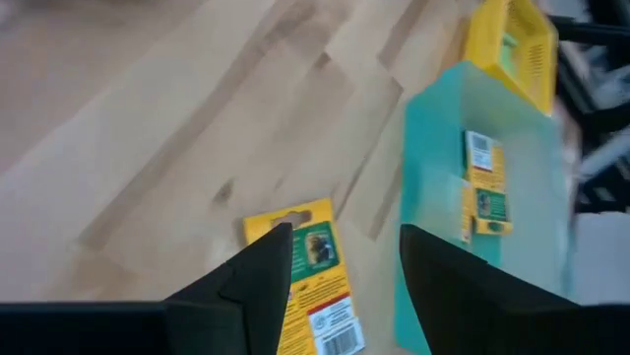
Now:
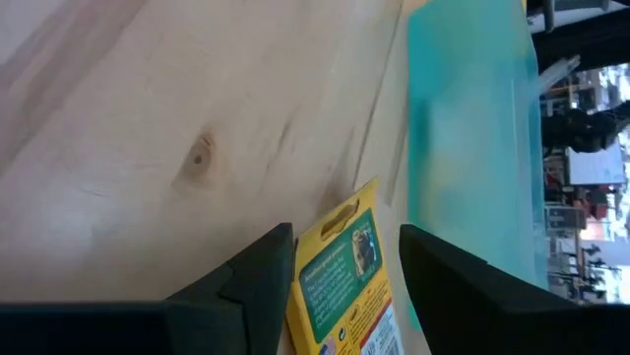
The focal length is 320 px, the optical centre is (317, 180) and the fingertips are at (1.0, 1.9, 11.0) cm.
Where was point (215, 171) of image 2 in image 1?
[231, 200]
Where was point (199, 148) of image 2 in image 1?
[224, 189]
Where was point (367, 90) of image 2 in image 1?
[352, 162]
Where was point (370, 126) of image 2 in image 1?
[355, 184]
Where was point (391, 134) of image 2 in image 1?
[378, 191]
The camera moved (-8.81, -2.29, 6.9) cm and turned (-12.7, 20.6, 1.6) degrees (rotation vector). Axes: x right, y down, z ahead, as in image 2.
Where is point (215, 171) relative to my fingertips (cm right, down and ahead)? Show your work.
Match in image 1: (231, 200)
Lens distortion: small
Corrected for the turn = (231, 200) rotated by (12.7, -20.6, -1.6) degrees = (85, 130)
Parallax in x = 85 - 215 = -130 px
Pixels from centre = 85 - 317 = -232 px
Depth = (focal length × move right - pixels from centre × move ahead) / parallax = (320 × (-8.81) - (-232) × 6.9) / (-130) = (-2819.2 - (-1600.8)) / (-130) = -1218.4 / (-130) = 9.4 cm
Right of the camera = (x - centre x) × depth / focal length = (215 - 317) × 9.4 / 320 = -3.0 cm
Down from the camera = (y - centre y) × depth / focal length = (171 - 180) × 9.4 / 320 = -0.3 cm
From the fingertips = (right, down, depth) - fingertips = (-3.0, -0.3, 9.4) - (1.0, 1.9, 11.0) = (-4.0, -2.2, -1.6) cm
Is that point where the fingertips would close? no
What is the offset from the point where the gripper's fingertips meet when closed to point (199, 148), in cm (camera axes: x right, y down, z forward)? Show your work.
Match in image 1: (224, 189)
Lens distortion: small
Corrected for the turn = (224, 189) rotated by (12.7, -20.6, -1.6) degrees = (73, 116)
Parallax in x = 73 - 199 = -126 px
Pixels from centre = 73 - 317 = -244 px
Depth = (focal length × move right - pixels from centre × move ahead) / parallax = (320 × (-8.81) - (-244) × 6.9) / (-126) = (-2819.2 - (-1683.6)) / (-126) = -1135.6 / (-126) = 9.0 cm
Right of the camera = (x - centre x) × depth / focal length = (199 - 317) × 9.0 / 320 = -3.3 cm
Down from the camera = (y - centre y) × depth / focal length = (148 - 180) × 9.0 / 320 = -0.9 cm
From the fingertips = (right, down, depth) - fingertips = (-3.3, -0.9, 9.0) - (1.0, 1.9, 11.0) = (-4.3, -2.8, -2.0) cm
Is that point where the fingertips would close? no
